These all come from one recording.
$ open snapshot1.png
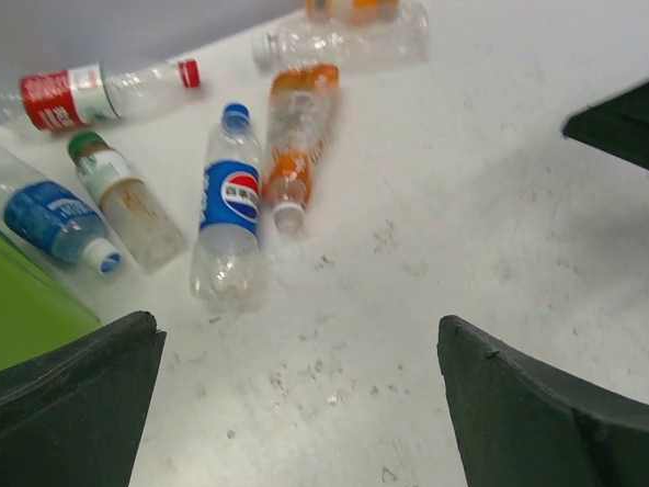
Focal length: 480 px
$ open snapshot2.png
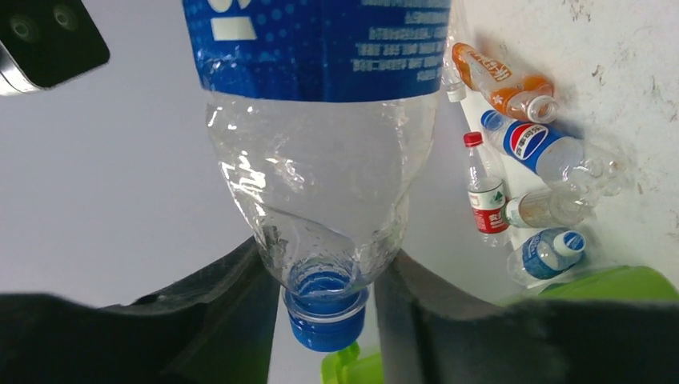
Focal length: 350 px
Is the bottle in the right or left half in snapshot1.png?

left

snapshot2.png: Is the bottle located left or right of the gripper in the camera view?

right

